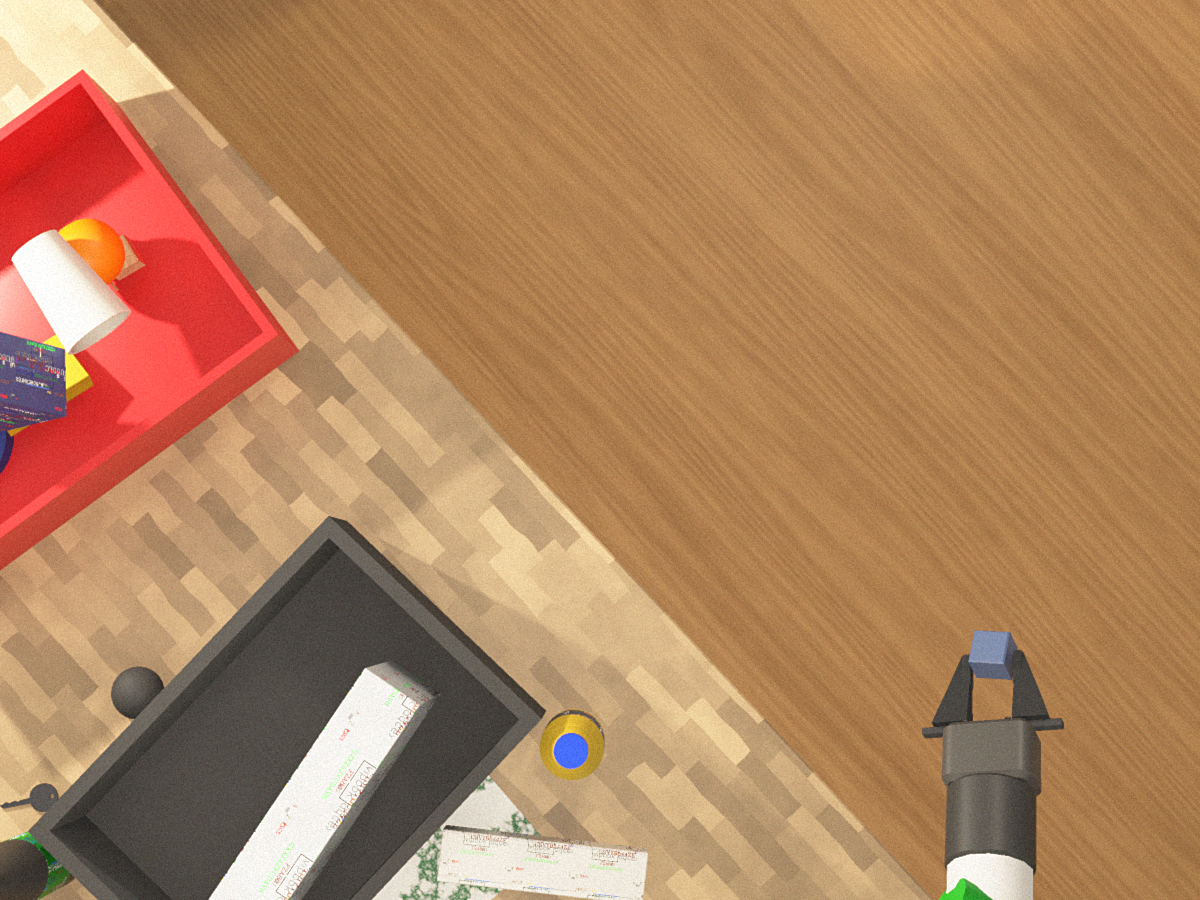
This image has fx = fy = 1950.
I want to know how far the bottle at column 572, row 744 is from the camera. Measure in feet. Roughly 5.6 feet.
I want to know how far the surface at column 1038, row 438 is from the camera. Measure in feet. Roughly 8.6 feet.
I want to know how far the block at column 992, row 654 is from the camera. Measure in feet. Roughly 5.2 feet.
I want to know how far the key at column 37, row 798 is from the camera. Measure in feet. Roughly 6.0 feet.
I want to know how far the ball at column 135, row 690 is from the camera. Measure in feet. Roughly 5.8 feet.
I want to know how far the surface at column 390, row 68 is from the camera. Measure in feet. Roughly 8.7 feet.
